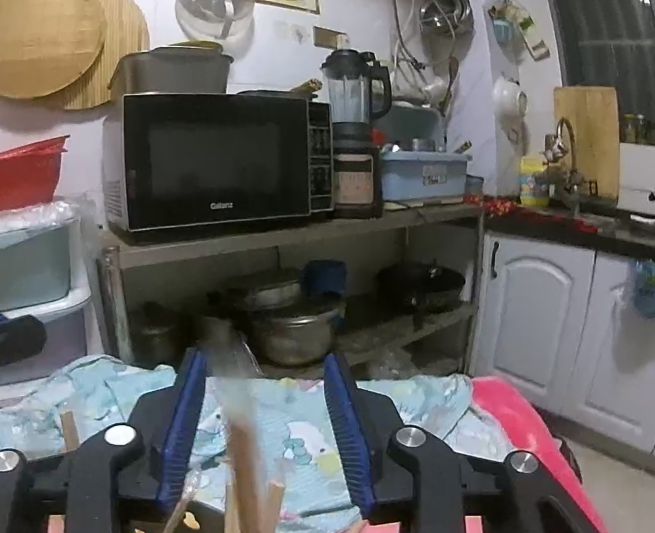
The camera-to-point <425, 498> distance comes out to 65 millimeters.
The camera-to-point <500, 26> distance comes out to 1381 millimeters.
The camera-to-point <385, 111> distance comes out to 975 millimeters.
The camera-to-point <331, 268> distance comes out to 1149 millimeters.
